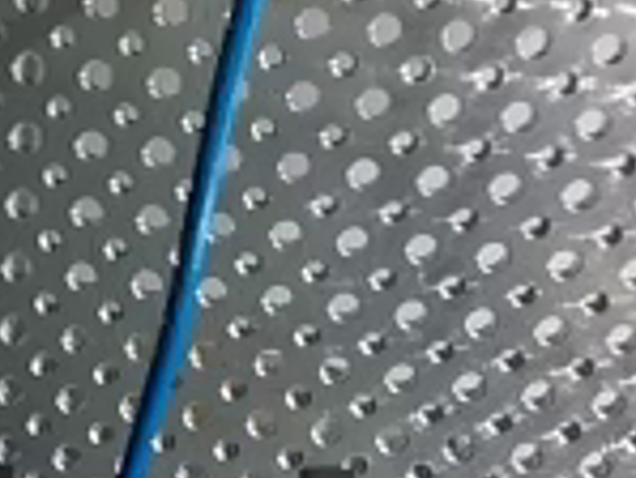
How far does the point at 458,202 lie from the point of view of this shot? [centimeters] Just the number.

38.1

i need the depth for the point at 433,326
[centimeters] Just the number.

38.9

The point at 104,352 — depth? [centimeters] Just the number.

39.1

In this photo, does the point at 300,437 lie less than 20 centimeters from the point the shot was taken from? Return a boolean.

False

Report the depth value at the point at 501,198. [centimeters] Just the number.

38.3

